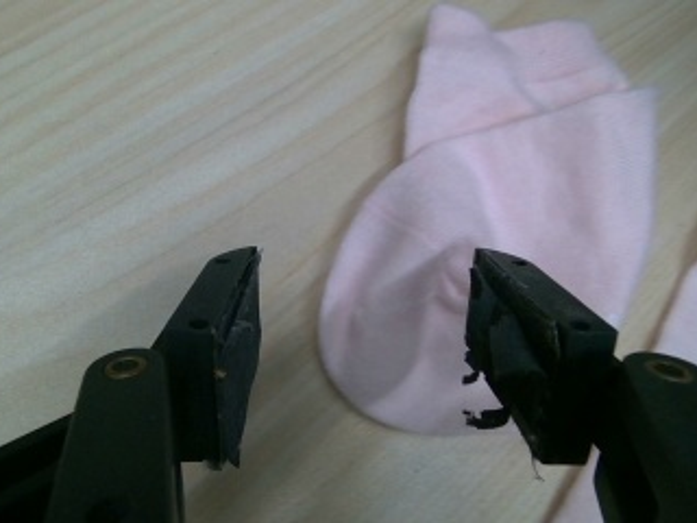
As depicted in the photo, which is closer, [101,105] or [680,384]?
[680,384]

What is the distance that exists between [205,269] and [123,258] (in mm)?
43

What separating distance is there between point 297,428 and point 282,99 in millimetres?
92

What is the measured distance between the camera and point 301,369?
4.77 inches

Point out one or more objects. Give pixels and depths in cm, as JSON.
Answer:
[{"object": "bench", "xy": [59, 140], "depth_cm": 12.1}]

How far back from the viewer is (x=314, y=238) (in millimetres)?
130

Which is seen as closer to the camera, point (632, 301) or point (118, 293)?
point (118, 293)

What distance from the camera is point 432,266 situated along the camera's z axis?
11.7cm

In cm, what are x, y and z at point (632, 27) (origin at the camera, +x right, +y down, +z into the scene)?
(10.5, -8.7, 17.9)

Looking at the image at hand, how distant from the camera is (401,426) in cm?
12.3

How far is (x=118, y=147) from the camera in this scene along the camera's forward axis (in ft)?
0.407

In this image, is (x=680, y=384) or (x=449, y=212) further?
(x=449, y=212)

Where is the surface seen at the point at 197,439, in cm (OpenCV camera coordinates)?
(-2.3, 2.7, 7.0)

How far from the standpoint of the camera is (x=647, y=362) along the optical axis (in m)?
0.070

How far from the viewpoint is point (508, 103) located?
142mm

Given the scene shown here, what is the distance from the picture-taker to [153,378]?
62 mm

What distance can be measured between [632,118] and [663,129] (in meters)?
0.038

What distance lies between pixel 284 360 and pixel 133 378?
0.060m
